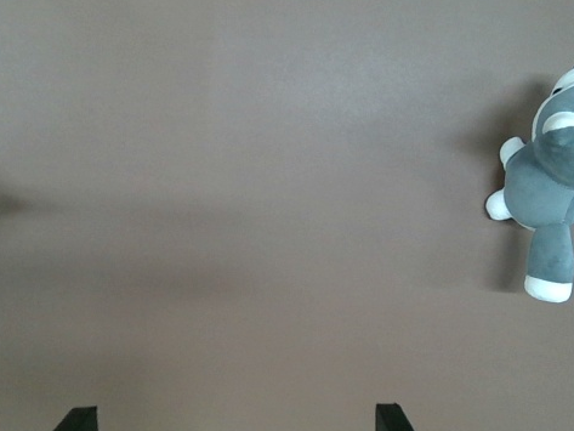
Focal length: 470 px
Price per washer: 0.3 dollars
**I want to know how far the spot at (283,233) is from the camera. Tell me briefly.**
The camera is 65.7cm from the spot at (283,233).

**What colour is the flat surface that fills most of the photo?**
Greyish brown

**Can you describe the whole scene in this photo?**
A mostly empty, plain greyish-brown surface is seen from the robot's camera, with soft shadows across it. A grey-blue and white stuffed toy lies at the right edge, partly cut off. Two dark gripper tips show at the bottom edge.

**Distance from camera: which is greater, the spot at (20,62) or the spot at (527,357)? Tell me briefly.**
The spot at (527,357) is further.

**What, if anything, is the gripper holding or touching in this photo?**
The gripper isn't holding anything; its two dark tips are apart with only bare surface between them.

**Depth-wise, the spot at (212,30) or the grey-and-white husky plush at (569,165): which comes first? Tell me briefly.**
The grey-and-white husky plush at (569,165) sits closer.

**What's the distance between the grey-and-white husky plush at (569,165) and the spot at (212,30)? Tell me briefly.**
My estimate is 45.0cm.

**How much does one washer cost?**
One washer costs 0.3 dollars.

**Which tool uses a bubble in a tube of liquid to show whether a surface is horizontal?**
A spirit level uses a bubble in liquid to show whether a surface is horizontal.

